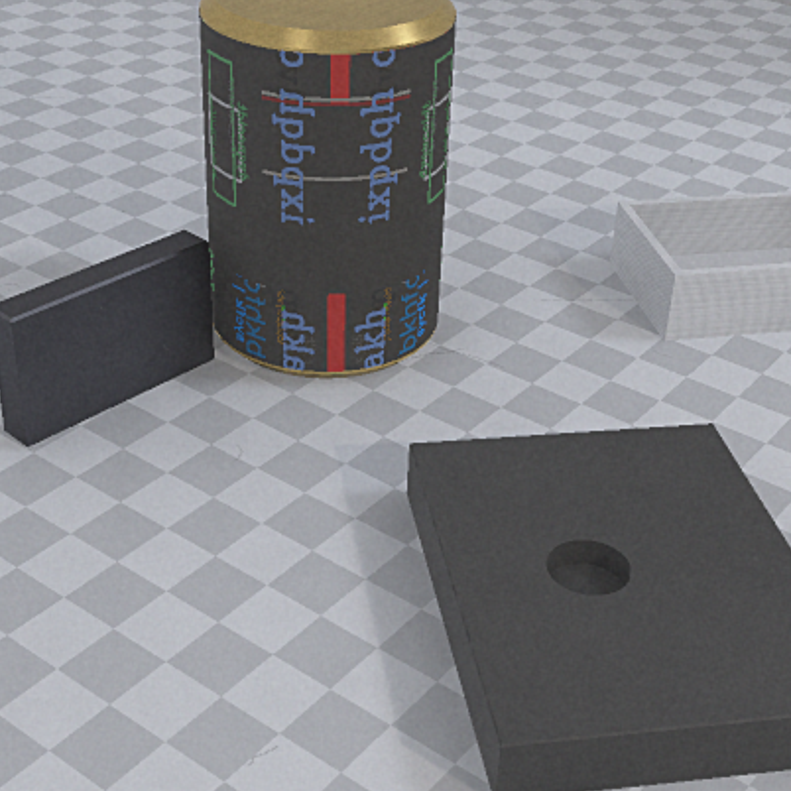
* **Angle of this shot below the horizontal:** 33 degrees
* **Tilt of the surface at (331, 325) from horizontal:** 90 degrees
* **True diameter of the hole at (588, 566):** 2.0 centimetres
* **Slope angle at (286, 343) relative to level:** 90 degrees
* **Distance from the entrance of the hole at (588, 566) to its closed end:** 0.8 centimetres
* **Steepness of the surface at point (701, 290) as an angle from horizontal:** 90 degrees
